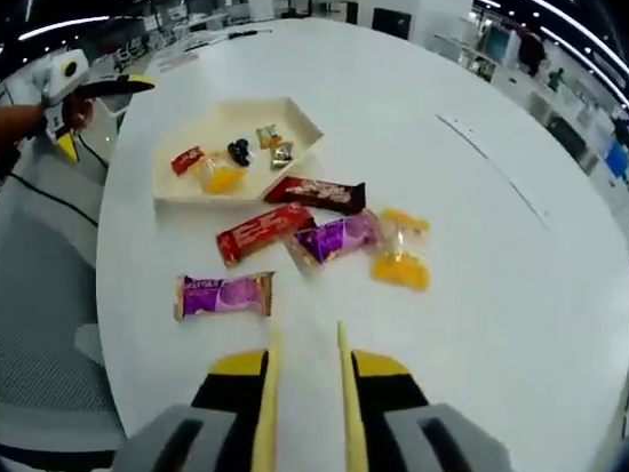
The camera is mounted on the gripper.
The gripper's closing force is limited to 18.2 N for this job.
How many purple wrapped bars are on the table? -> There are two purple wrapped bars.
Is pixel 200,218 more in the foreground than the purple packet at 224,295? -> No.
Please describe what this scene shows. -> A gripper with yellow-edged fingers points at a white table holding wrapped snacks and a shallow cream tray with some small sweets in it. Another gripper is held by a hand at the left, and the background looks like an office or workshop.
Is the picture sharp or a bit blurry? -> The picture is a bit soft and blurry, so the small print on the wrappers is hard to read.
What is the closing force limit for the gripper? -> The closing force limit is 18.2 N.
